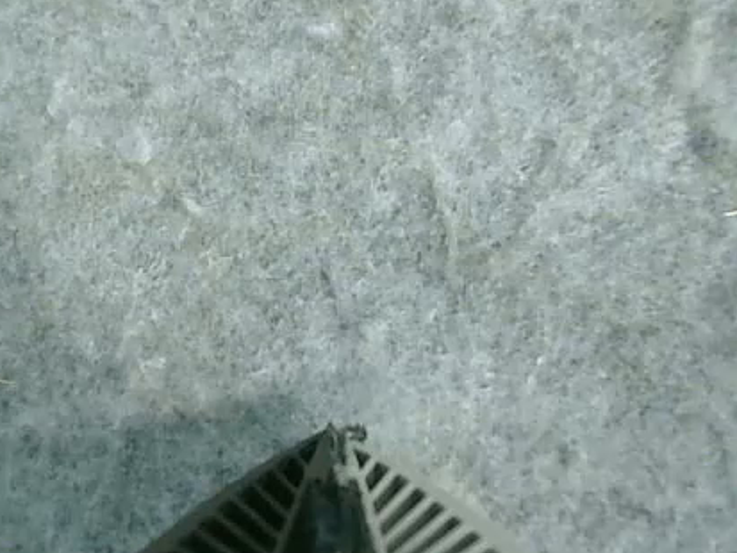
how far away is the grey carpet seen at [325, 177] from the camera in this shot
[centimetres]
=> Approx. 14.2 centimetres.
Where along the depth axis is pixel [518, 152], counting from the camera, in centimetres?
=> Approx. 13.9 centimetres.
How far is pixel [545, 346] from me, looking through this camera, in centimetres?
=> Approx. 13.2 centimetres.
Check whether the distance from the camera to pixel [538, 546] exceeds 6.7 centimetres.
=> Yes.
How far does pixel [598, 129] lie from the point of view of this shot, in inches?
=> Approx. 5.5 inches.
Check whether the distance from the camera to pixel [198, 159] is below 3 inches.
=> No.
